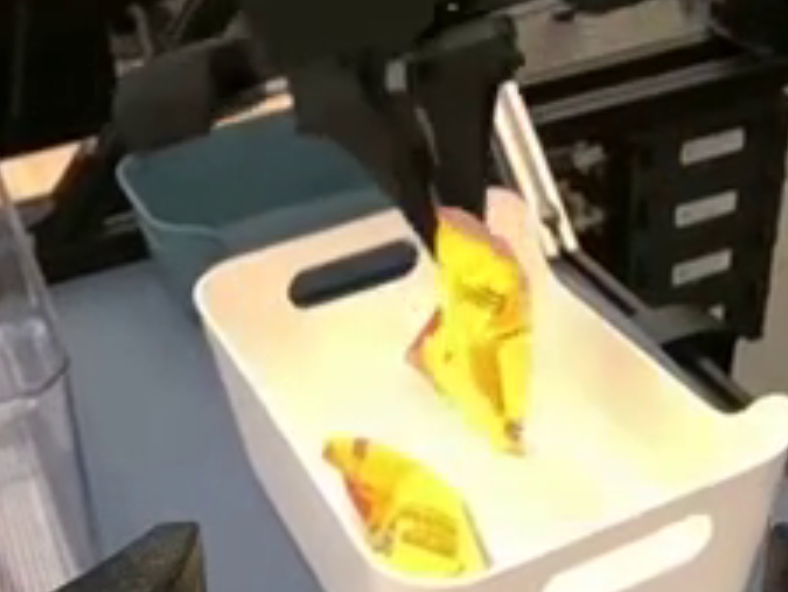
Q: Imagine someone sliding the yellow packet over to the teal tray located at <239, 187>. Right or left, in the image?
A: left
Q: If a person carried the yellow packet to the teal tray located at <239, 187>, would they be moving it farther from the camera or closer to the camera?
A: farther
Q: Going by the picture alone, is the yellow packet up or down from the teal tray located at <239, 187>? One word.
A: down
